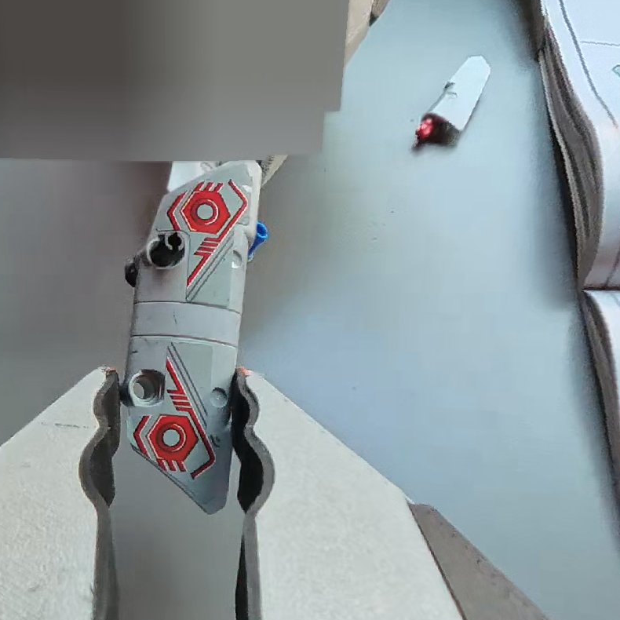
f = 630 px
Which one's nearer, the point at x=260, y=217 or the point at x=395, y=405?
point at x=395, y=405
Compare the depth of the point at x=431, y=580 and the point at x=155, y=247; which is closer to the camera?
point at x=431, y=580
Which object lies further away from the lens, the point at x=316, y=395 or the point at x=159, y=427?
point at x=316, y=395
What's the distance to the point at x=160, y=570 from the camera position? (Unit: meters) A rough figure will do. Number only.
0.15
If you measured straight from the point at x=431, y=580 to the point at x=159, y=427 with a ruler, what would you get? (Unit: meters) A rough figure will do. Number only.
0.07
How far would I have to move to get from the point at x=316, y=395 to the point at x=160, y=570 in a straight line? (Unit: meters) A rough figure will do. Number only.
0.07
